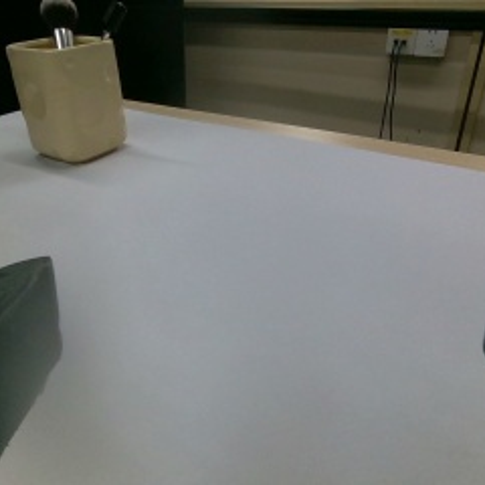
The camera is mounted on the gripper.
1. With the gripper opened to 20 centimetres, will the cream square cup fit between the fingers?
Yes
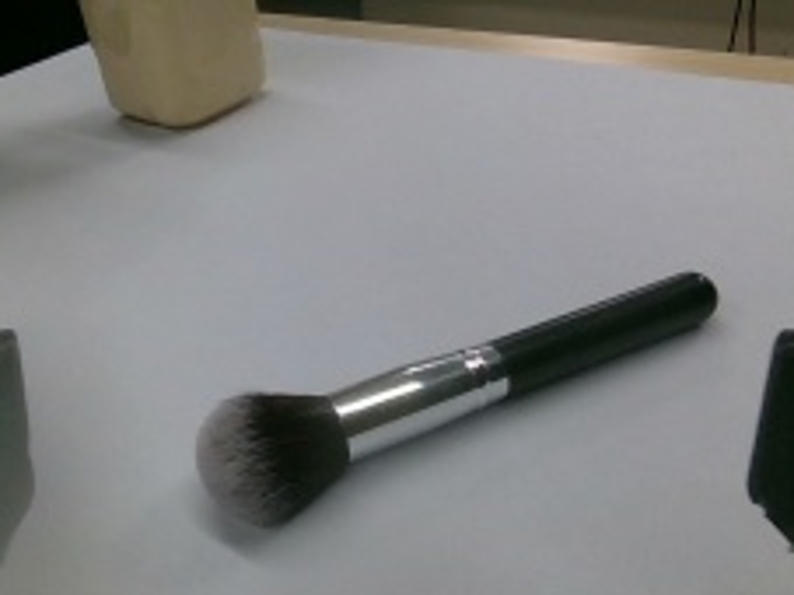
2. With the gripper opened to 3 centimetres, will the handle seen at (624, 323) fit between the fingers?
Yes
